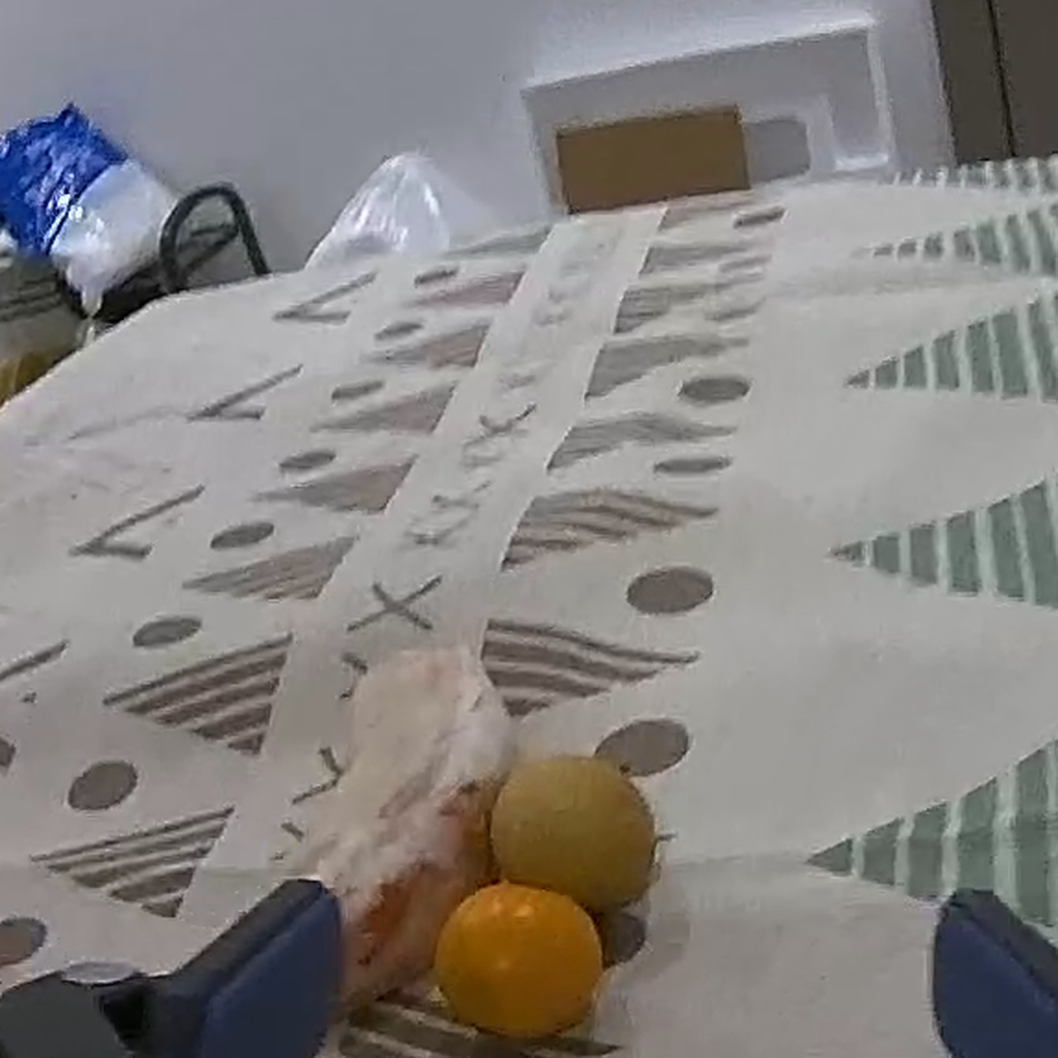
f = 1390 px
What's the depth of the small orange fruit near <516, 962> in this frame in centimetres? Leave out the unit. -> 20.1
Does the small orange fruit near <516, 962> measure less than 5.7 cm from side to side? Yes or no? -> yes
